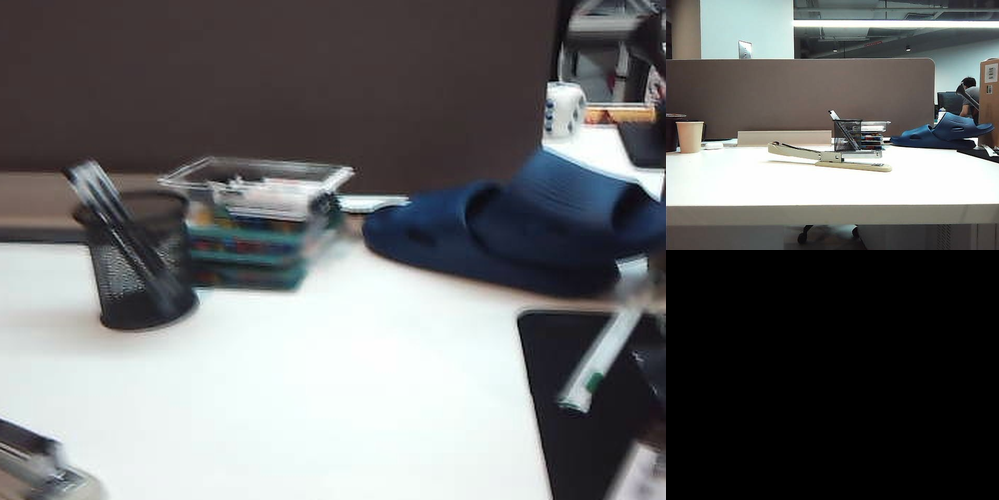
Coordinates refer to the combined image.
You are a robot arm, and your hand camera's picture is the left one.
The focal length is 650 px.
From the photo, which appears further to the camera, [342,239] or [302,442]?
[342,239]

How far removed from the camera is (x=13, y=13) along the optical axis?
30.54 inches

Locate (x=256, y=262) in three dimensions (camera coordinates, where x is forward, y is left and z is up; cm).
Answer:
(63.5, 7.4, -1.2)

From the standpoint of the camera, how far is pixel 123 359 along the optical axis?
516 millimetres

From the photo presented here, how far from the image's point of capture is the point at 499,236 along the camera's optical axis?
596 millimetres

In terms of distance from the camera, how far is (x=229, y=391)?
46.6cm

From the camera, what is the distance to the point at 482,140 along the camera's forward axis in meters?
0.775

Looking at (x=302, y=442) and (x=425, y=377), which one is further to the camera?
(x=425, y=377)

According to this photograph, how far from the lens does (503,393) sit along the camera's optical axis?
447 millimetres

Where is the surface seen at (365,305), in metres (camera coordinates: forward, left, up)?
(0.585, -0.029, -0.050)

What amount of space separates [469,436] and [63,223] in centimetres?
59.4

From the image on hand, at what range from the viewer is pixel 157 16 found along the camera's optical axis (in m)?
0.758

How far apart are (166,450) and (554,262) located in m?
0.364

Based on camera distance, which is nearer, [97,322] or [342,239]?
[97,322]

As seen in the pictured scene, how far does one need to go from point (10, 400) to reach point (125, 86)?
0.439m

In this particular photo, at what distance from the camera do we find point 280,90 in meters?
0.777

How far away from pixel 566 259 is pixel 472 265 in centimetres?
9.0

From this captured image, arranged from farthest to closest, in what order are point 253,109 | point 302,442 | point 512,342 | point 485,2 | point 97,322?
point 253,109, point 485,2, point 97,322, point 512,342, point 302,442

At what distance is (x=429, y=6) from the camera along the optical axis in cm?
72.1

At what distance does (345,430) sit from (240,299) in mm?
219

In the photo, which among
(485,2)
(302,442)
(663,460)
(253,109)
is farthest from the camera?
(253,109)

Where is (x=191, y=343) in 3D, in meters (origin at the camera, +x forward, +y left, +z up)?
(0.535, 0.115, -0.076)

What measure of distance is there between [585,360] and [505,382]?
0.224ft
